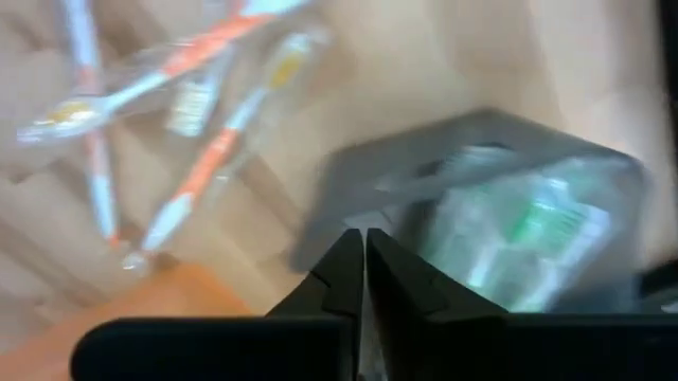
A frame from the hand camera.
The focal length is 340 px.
### Which of the point at 497,132 or the point at 25,272 is the shorter distance from the camera?
point at 497,132

### distance from camera to the point at 104,82, in centimeters? Just the number.
18.2

### Give me the depth of the point at 342,105. [centimeters] Just the number.
19.3

### Depth of the point at 197,292 from the viewer, in centimeters? Just the number.
25.9

### If I'm looking through this camera, how far away is the point at 543,41, in centimeters? Just the number.
17.7

### the camera and the point at 405,153 more than 40 centimetres apart?
no

### Based on this photo, what's the distance between the point at 197,292 and the point at 342,105, in centimeters? Just the number.
17.8

